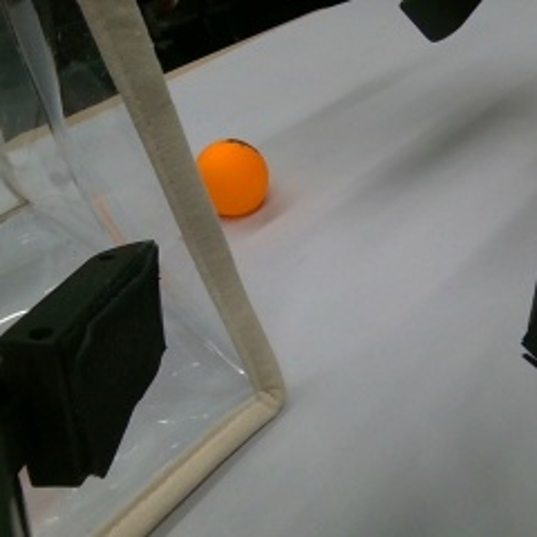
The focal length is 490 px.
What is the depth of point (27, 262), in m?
0.26
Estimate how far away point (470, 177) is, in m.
0.26
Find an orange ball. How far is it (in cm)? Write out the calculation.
Pixel: (231, 166)
Opposite edges: (221, 142), (251, 211)
Size in pixels = √((251 − 221)² + (211 − 142)²) = 75 px
Actual size ≈ 3.9 cm
Distance from the camera = focal length × actual size ÷ size in pixels = 490 × 3.9 ÷ 75 = 25.5 cm
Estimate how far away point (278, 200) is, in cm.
27.1
